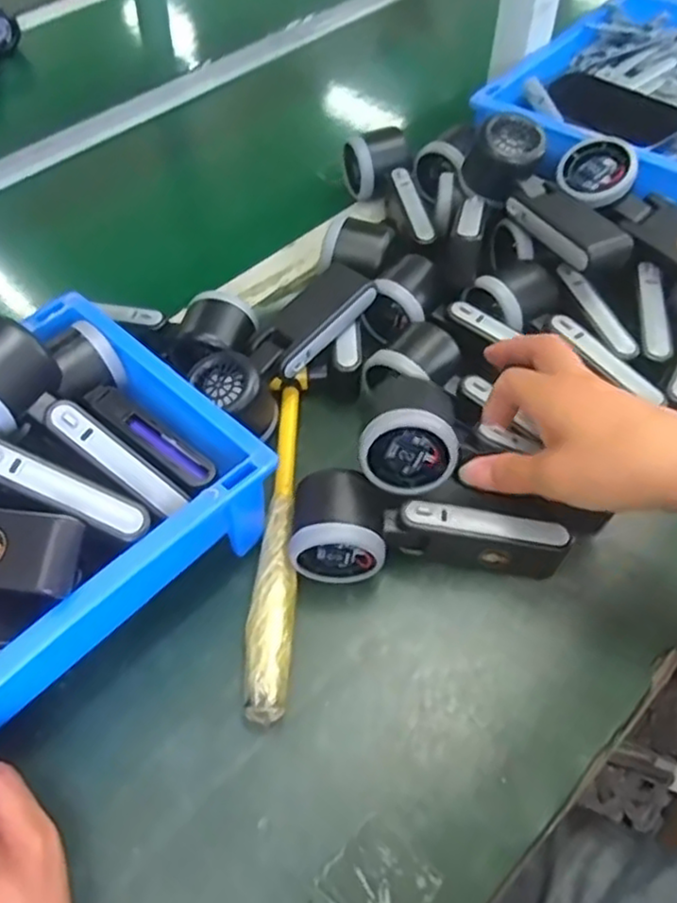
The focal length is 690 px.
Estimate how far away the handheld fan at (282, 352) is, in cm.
50.6
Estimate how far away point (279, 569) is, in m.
0.447
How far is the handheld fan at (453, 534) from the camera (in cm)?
42.5
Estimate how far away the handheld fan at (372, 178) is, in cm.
61.7
